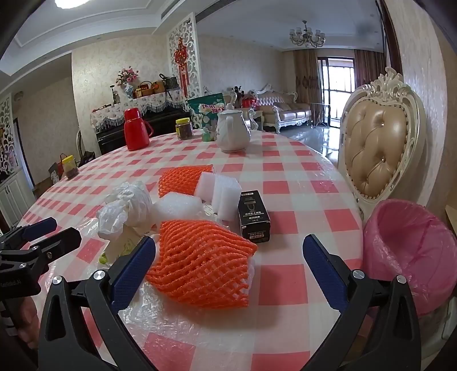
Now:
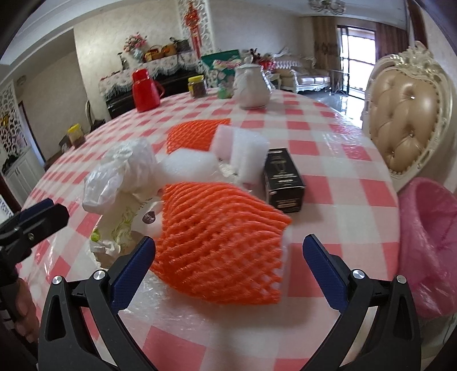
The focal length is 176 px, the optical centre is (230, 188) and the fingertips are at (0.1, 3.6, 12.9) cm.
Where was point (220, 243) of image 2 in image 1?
[203, 261]
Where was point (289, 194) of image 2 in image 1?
[257, 227]
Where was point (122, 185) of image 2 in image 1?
[128, 220]
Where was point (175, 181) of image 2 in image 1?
[168, 218]
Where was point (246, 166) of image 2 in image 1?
[223, 207]
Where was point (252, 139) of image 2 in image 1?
[228, 185]
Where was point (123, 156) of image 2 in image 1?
[126, 196]
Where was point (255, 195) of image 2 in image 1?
[229, 229]
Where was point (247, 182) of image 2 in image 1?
[224, 219]
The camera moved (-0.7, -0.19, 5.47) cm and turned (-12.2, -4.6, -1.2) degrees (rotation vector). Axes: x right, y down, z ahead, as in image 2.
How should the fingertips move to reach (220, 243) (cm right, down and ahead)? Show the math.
In image 1: (203, 261)
Lens distortion: too large to triangulate
Estimated depth ≈ 10.8 cm
Right of the camera = (x - centre x) * depth / focal length = (220 - 230) * 10.8 / 176 = -0.6 cm
Down from the camera = (y - centre y) * depth / focal length = (243 - 188) * 10.8 / 176 = 3.4 cm
From the fingertips = (right, down, depth) - fingertips = (-0.6, 3.4, 10.8) - (0.1, 3.6, 12.9) = (-0.7, -0.2, -2.1) cm
If I closed now, would that point be between the fingertips? yes
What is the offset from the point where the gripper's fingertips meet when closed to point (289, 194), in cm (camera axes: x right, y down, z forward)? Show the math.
In image 1: (257, 227)
Lens distortion: small
Without the rotation = (257, 227) rotated by (12.2, 4.6, 1.2) degrees = (270, 190)
Parallax in x = 270 - 289 = -19 px
Pixels from centre = 270 - 230 = 40 px
Depth = (focal length * move right - pixels from centre * move ahead) / parallax = (176 * (-0.7) - 40 * 5.47) / (-19) = (-123.2 - 218.8) / (-19) = -342 / (-19) = 18.0 cm
Right of the camera ≈ 6.3 cm
Down from the camera ≈ 0.6 cm
From the fingertips = (right, down, depth) - fingertips = (6.3, 0.6, 18.0) - (0.1, 3.6, 12.9) = (6.2, -3.0, 5.1) cm
If I closed now, would that point be between the fingertips? no
